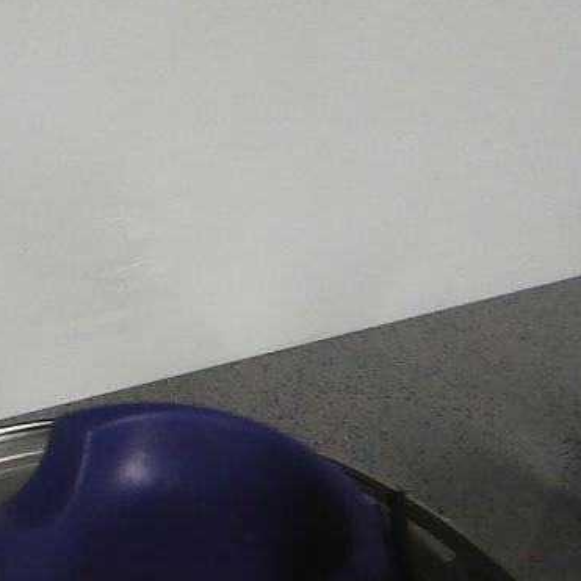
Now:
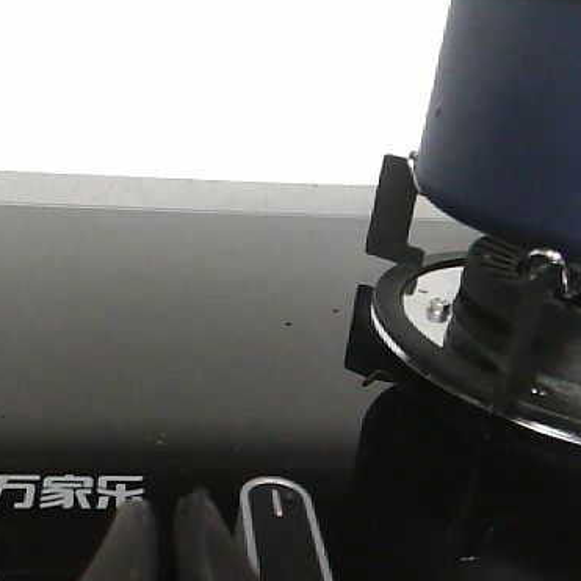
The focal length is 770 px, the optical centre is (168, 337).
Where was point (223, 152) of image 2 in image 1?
out of view
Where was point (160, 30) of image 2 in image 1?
out of view
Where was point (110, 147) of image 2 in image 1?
out of view
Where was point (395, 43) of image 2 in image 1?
out of view
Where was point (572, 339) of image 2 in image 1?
out of view
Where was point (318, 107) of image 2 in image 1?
out of view
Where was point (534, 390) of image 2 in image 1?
out of view
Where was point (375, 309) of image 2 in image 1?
out of view
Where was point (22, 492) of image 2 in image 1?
out of view
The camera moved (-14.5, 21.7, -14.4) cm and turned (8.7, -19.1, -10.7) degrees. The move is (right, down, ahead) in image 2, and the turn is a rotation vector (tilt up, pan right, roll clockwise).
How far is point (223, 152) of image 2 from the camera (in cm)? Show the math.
Match in image 1: out of view, so can't triangulate
Depth by eye ≈ 55.7 cm
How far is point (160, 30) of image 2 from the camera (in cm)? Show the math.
Match in image 1: out of view, so can't triangulate
Depth by eye ≈ 51.7 cm
